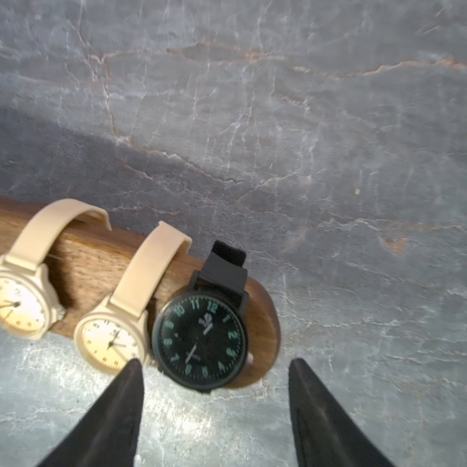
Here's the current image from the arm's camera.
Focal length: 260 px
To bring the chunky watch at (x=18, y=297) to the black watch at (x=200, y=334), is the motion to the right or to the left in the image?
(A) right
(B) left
(A) right
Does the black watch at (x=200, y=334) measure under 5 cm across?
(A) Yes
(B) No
(A) Yes
